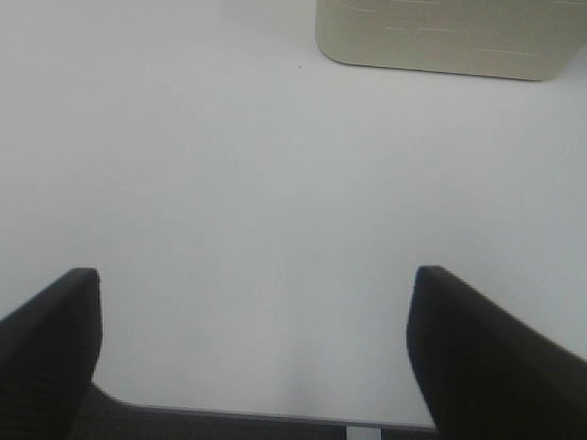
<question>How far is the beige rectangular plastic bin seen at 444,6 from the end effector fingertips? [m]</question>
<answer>~0.34 m.</answer>
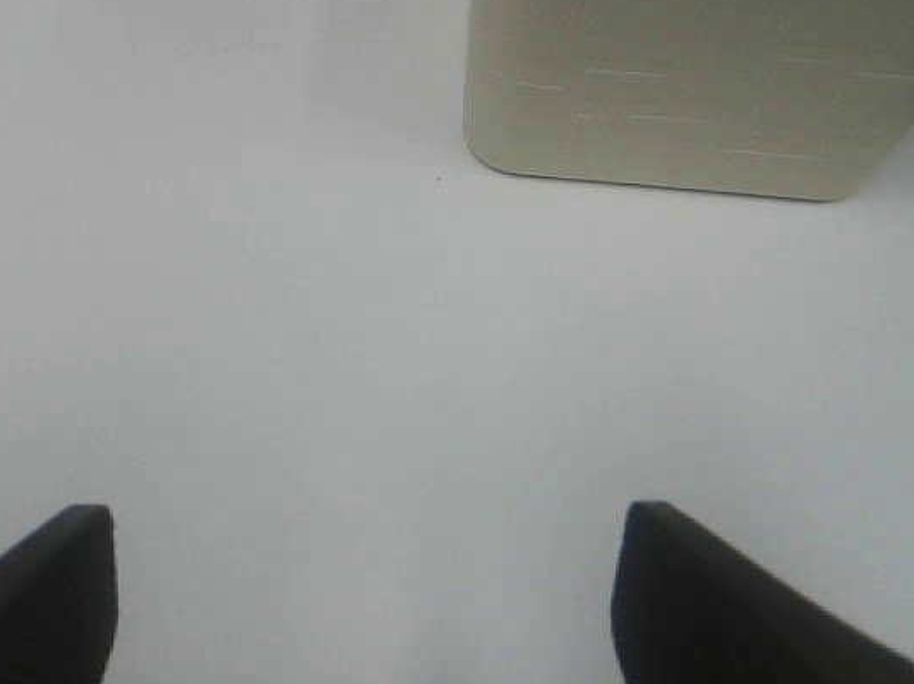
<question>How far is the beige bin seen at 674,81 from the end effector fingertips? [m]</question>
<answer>~0.34 m.</answer>
